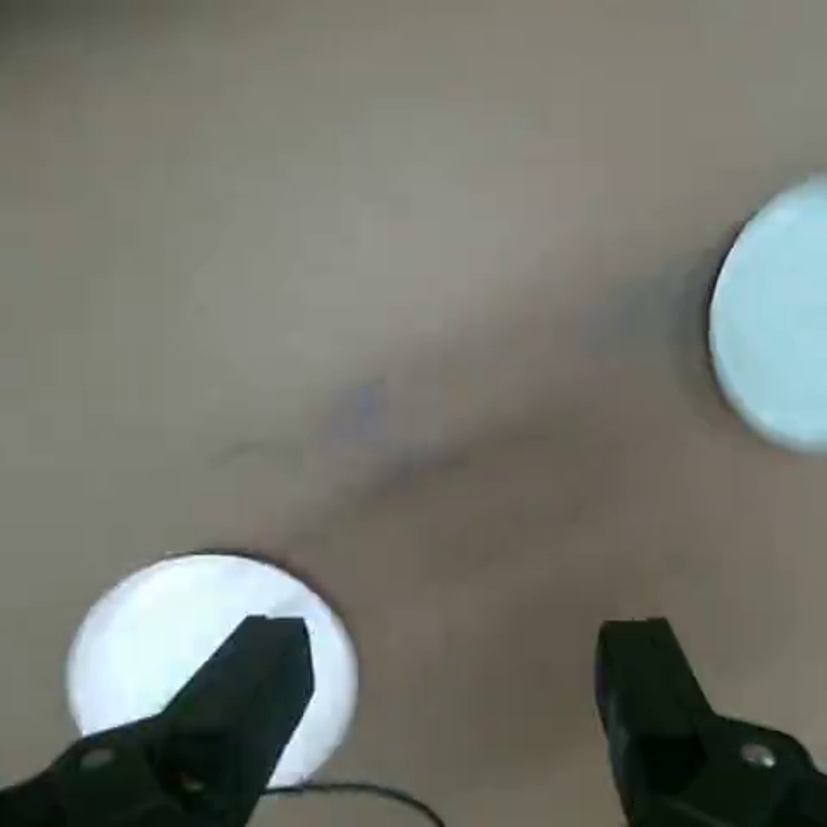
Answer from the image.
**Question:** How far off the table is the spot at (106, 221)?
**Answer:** 0.0 centimeters

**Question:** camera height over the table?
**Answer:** 45.5 centimeters

